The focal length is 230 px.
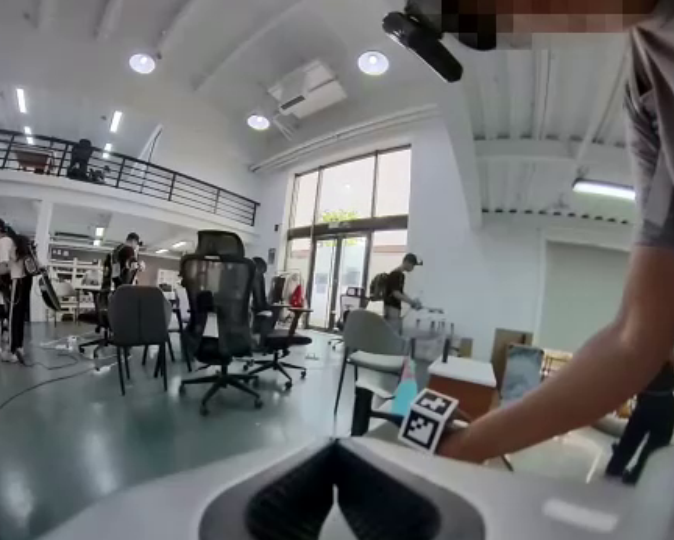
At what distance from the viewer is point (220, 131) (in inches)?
241.21

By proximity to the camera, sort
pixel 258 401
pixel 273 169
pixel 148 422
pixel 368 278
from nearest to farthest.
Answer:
pixel 148 422, pixel 258 401, pixel 368 278, pixel 273 169

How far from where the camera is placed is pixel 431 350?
12.298ft

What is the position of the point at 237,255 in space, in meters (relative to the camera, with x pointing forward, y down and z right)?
(1.454, -0.110, -0.629)

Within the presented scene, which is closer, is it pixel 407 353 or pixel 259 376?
pixel 407 353

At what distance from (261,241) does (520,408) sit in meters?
7.360

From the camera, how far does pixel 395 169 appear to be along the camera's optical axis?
5.370 meters

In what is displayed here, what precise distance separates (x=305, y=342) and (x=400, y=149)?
5.102m

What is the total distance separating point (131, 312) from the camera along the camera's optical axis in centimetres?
127.1

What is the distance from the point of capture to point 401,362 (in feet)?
4.823

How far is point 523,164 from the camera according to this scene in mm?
2410

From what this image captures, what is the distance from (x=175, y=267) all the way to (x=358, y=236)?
6.827 m

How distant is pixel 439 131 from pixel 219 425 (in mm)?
5967

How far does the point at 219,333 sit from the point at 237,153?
6.999 meters

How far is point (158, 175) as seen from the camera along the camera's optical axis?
482.5 cm

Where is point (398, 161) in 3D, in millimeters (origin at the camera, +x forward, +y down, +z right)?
(5367, -2553, 1412)

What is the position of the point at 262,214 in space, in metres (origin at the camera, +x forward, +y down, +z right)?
(7.212, -1.768, -2.269)

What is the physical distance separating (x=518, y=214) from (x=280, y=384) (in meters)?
4.603

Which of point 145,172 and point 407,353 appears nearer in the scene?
point 407,353

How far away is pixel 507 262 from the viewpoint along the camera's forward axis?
11.957 ft

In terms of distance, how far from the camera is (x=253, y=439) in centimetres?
106.9

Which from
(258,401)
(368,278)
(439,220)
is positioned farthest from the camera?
(368,278)

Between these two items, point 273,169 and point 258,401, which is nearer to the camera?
point 258,401
